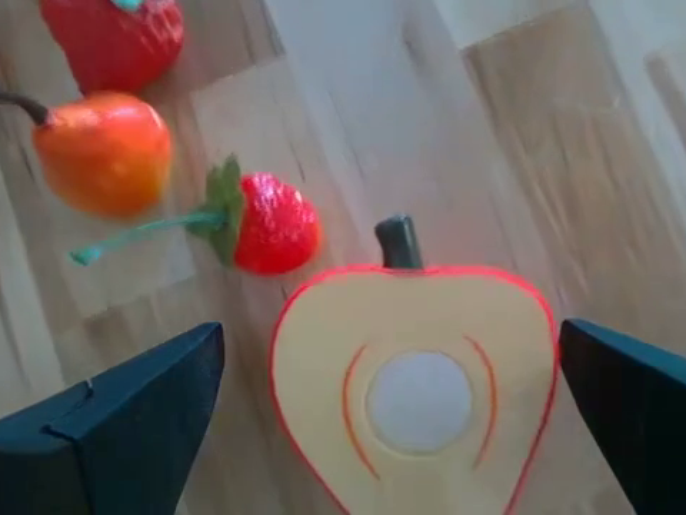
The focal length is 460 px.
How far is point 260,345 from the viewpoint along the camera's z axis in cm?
12.1

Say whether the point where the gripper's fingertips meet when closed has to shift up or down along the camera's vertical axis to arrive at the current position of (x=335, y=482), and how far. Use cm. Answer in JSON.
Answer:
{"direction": "down", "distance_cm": 2.6}

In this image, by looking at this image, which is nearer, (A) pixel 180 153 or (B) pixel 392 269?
(B) pixel 392 269

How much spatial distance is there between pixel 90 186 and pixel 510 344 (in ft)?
0.319

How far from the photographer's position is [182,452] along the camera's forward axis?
0.281 feet

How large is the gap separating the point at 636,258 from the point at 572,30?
0.064 m

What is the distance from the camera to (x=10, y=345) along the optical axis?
12.7cm

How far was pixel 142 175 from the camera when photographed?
4.34 inches

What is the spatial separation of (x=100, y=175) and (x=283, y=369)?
61 millimetres

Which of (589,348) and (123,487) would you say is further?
(589,348)

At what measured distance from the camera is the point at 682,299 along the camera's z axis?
0.367 feet

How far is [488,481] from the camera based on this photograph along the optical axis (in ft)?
0.291

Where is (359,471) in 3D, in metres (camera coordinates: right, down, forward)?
(0.003, 0.042, 0.090)

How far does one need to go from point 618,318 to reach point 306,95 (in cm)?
10.0

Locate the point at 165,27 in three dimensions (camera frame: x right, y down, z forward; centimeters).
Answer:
(-4.5, -5.8, 11.6)

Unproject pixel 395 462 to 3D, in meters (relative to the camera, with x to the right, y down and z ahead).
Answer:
(0.010, 0.040, 0.089)

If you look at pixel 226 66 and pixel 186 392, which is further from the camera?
pixel 226 66

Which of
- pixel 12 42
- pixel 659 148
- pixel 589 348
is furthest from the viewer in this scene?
pixel 12 42

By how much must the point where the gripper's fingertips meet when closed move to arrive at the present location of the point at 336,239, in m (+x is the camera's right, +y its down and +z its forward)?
(-0.015, -0.023, 0.013)

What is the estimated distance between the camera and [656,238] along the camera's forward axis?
114mm

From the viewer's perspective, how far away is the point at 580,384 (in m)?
0.096

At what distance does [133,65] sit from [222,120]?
0.082 ft

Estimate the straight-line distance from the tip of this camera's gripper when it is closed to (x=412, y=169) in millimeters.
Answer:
44

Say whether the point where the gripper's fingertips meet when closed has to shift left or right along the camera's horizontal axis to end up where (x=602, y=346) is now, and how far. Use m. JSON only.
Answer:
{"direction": "right", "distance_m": 0.037}

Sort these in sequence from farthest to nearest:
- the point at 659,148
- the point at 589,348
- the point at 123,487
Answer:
1. the point at 659,148
2. the point at 589,348
3. the point at 123,487

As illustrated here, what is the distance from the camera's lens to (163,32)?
11.6 centimetres

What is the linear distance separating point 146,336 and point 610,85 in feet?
0.461
